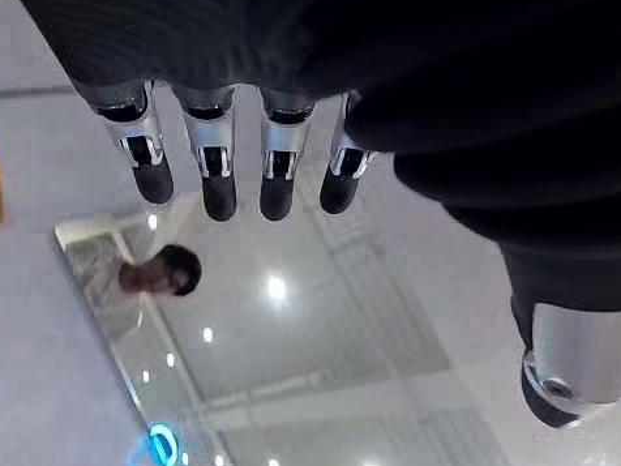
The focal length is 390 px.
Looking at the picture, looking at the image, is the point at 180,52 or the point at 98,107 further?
the point at 98,107

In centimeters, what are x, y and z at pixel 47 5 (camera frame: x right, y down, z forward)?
(-4.3, -3.7, 6.6)

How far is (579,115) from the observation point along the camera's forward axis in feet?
0.261

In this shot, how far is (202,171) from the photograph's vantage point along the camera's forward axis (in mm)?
177

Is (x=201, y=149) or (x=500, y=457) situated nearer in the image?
(x=201, y=149)

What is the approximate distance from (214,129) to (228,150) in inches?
0.72

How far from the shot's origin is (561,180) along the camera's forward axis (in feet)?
0.277

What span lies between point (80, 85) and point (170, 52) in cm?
3.2

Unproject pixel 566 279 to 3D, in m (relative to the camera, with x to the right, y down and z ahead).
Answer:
(0.100, 0.019, 0.158)

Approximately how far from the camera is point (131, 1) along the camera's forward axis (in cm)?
6.3

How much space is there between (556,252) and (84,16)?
0.439ft

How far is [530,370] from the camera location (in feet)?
0.810

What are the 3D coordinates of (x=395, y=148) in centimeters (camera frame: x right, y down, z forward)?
(2.0, -2.0, 9.7)

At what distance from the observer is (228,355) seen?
0.543m

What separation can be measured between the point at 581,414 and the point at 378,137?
0.257 meters

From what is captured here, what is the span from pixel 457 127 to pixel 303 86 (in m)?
0.031

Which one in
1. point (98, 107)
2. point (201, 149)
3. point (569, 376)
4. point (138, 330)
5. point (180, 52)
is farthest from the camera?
point (138, 330)

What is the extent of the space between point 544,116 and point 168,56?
0.228 ft

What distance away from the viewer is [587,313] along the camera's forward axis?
0.175 metres

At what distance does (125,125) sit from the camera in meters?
0.135

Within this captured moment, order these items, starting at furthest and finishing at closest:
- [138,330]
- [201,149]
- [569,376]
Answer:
[138,330] > [569,376] > [201,149]

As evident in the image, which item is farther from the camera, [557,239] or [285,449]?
[285,449]

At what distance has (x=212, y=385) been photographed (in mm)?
499
